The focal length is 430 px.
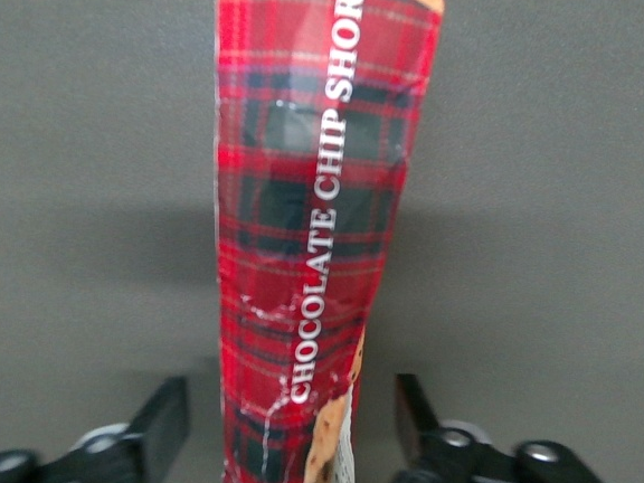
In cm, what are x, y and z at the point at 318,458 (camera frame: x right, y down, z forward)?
(-0.1, 5.1, 10.1)

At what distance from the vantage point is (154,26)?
0.491 ft

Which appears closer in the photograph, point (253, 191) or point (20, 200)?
point (253, 191)

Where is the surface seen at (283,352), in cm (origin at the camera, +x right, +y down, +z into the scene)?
(-0.8, 2.3, 8.8)

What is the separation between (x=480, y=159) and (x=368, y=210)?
100 millimetres

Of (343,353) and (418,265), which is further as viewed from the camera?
(418,265)

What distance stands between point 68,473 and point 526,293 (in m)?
0.17

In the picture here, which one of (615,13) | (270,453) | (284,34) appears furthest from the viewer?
(615,13)

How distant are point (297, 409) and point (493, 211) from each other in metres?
0.12

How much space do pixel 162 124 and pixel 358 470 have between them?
17.1 cm

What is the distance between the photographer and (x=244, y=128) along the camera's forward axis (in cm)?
7.8

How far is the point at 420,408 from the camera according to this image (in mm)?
124

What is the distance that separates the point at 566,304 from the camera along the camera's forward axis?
0.592ft

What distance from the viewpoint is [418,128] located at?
16.1 centimetres

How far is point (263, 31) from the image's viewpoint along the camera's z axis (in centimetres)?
7.4

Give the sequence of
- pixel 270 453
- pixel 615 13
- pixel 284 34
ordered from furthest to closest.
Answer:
pixel 615 13 > pixel 270 453 > pixel 284 34

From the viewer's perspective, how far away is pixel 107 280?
172mm

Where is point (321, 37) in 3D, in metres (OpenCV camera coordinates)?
(0.000, -0.034, 0.073)

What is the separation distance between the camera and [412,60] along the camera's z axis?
88 mm

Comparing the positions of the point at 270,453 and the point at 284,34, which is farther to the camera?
the point at 270,453

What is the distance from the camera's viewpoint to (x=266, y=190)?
0.08m

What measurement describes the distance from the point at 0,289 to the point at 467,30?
20.4cm

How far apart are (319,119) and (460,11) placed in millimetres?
108
